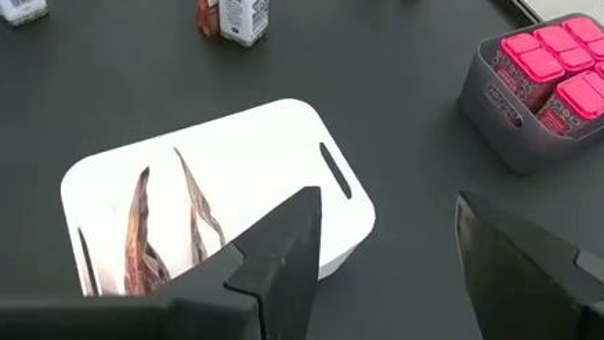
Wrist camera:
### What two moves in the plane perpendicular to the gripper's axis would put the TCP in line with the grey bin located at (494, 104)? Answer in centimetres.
13.9 right / 8.6 down

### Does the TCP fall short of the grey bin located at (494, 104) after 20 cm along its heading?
Yes.

